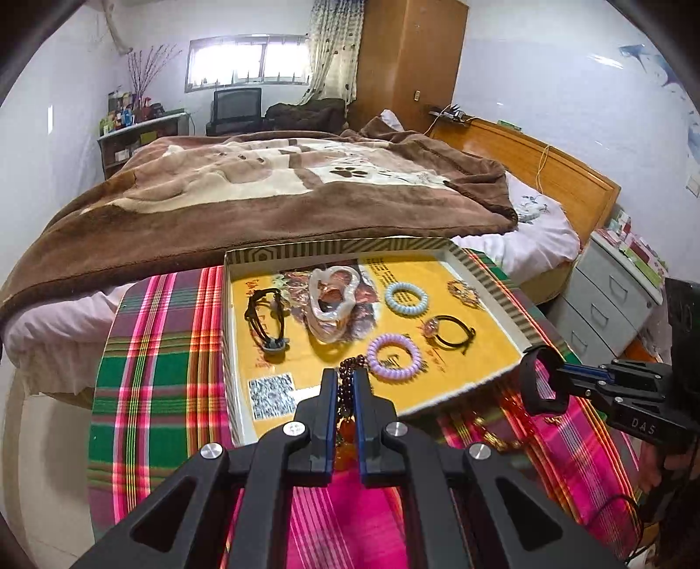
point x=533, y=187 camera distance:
45in
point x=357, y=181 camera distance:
30in
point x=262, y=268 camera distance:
13in
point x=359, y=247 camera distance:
14in
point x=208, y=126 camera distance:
63in
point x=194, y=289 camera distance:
11in
